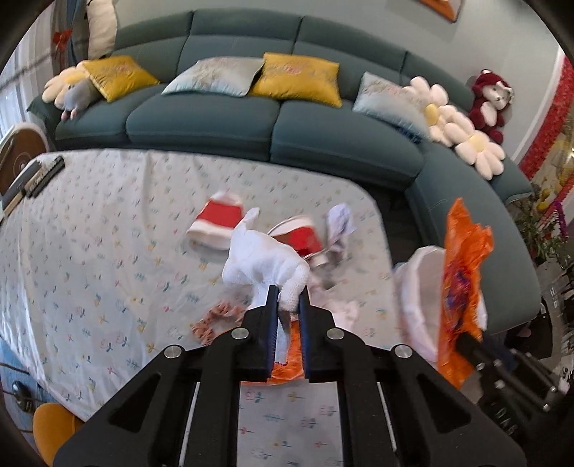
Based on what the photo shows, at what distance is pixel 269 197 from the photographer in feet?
1.40

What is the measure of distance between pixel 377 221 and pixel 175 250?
1.287 feet

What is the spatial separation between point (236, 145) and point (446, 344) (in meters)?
0.90

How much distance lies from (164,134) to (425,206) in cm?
112.7

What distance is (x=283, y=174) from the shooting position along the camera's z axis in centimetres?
47.8

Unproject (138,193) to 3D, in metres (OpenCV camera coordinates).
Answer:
(-0.303, -0.082, 0.370)

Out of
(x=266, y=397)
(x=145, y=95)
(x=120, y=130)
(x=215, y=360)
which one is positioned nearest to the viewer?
(x=215, y=360)

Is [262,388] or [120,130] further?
[120,130]

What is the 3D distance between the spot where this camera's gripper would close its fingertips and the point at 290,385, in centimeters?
18.6

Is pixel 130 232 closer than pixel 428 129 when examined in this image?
Yes

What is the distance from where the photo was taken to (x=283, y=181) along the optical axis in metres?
0.46

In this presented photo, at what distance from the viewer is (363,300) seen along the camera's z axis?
0.32 m

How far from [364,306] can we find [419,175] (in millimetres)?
819

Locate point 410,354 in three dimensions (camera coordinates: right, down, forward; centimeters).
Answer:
(4.4, 4.3, 6.1)

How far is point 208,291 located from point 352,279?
224 mm

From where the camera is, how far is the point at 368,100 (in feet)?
2.96

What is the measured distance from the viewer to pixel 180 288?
0.930 ft

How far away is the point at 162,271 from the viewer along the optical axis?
292mm

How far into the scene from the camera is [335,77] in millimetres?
957

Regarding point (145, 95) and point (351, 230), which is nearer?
point (351, 230)

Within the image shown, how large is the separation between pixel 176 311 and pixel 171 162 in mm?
347

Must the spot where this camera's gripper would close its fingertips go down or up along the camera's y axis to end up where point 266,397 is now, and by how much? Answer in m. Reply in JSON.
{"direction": "down", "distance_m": 0.167}

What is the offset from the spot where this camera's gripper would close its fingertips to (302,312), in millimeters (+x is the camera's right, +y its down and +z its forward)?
(7, 0, -37)

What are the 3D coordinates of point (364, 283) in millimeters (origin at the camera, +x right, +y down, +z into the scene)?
(126, 82, 343)

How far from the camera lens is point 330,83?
0.89 m

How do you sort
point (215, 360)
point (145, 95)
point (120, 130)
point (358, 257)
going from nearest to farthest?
point (215, 360), point (358, 257), point (120, 130), point (145, 95)

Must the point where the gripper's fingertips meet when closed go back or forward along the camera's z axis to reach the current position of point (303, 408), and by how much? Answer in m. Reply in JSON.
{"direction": "forward", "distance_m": 0.083}
